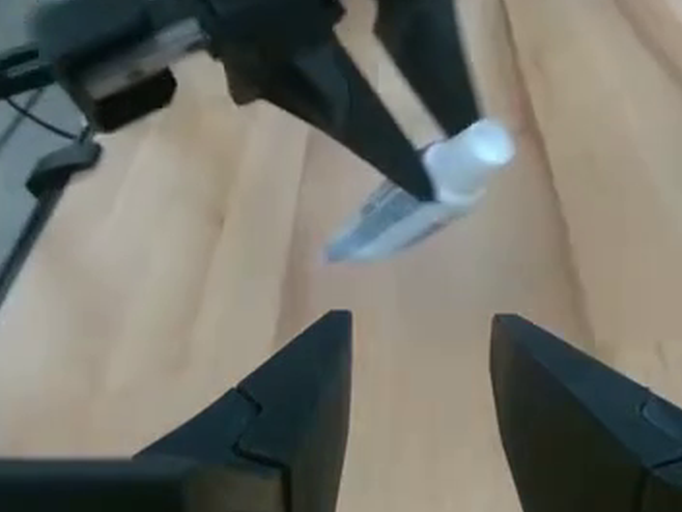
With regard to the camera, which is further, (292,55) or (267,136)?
(267,136)

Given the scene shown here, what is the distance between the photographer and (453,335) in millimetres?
259

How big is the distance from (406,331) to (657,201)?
0.12 m

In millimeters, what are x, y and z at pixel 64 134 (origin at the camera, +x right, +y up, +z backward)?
(-235, 104, -544)

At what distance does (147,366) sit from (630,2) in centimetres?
34.9

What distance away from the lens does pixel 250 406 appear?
70mm

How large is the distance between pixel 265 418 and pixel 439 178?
0.441 feet

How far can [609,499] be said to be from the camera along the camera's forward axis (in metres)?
0.07

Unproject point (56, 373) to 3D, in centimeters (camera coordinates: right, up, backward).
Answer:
(-14.5, -6.0, -33.2)

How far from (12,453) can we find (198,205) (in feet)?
0.54

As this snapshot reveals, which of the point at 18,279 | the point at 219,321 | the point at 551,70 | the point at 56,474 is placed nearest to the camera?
the point at 56,474

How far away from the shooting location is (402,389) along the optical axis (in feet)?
0.82

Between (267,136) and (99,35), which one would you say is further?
(267,136)

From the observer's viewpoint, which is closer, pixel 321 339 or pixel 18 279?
pixel 321 339

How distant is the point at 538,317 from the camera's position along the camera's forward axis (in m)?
0.25

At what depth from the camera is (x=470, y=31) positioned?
1.363 feet

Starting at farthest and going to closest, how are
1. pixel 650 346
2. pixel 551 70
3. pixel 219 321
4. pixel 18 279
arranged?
pixel 18 279
pixel 551 70
pixel 219 321
pixel 650 346

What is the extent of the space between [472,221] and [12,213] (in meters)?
0.35

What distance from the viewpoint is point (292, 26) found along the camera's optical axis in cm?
18.1

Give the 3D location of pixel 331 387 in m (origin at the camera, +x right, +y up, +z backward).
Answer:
(-0.001, -0.016, -0.080)

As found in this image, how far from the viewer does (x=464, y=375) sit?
0.24 metres

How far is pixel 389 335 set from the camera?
27.1cm

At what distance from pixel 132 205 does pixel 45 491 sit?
15.83 inches
